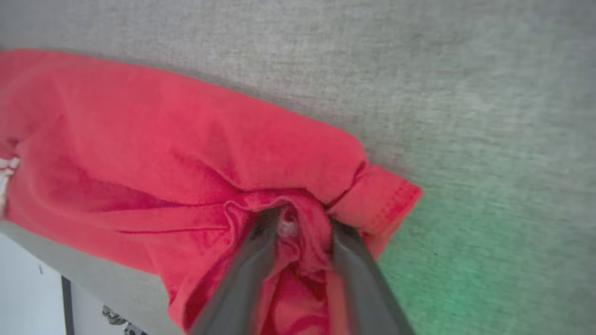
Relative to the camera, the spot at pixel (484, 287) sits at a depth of 3.1 in.
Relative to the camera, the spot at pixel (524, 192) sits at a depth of 2.8 in.
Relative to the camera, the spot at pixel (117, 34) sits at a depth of 4.7 in.
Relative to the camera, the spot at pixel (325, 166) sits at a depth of 3.1 in.
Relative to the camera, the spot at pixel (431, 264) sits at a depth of 3.3 in.
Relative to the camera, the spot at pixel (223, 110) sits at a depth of 3.4 in.
